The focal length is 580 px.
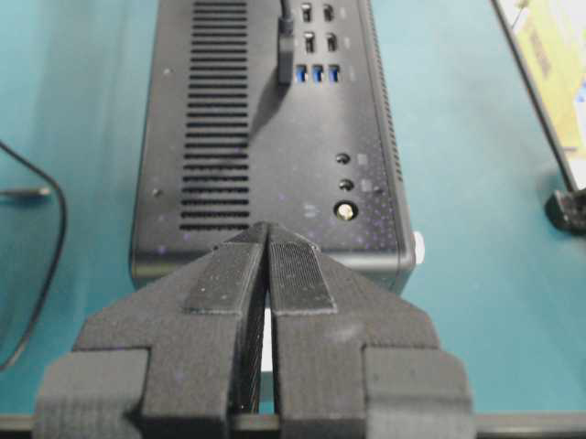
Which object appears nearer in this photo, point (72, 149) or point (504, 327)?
point (504, 327)

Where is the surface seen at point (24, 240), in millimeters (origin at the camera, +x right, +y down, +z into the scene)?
(-206, 19, 464)

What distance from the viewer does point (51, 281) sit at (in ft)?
1.458

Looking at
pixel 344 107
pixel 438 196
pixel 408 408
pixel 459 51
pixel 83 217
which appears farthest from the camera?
pixel 459 51

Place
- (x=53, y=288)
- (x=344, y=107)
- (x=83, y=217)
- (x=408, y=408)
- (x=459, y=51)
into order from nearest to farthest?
(x=408, y=408), (x=344, y=107), (x=53, y=288), (x=83, y=217), (x=459, y=51)

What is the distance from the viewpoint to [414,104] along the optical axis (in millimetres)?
578

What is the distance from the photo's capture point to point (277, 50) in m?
0.288

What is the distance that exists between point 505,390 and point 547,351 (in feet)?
0.161

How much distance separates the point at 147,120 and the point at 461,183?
33.5cm

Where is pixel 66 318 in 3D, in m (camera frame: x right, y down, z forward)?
(-0.159, 0.076, 0.429)

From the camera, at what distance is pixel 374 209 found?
25.9 cm

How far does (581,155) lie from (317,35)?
0.356 meters

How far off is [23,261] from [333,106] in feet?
0.965

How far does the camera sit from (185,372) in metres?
0.073

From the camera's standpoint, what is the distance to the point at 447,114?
57.4 centimetres

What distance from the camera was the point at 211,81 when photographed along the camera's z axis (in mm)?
296

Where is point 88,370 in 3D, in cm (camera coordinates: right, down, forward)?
(-2.4, 2.0, 7.3)

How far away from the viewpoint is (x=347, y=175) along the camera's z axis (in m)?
0.269

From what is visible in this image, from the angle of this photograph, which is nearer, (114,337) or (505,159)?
(114,337)

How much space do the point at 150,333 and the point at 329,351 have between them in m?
0.024

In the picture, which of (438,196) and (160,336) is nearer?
(160,336)

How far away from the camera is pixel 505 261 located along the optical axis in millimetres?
482

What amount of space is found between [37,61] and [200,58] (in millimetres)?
347
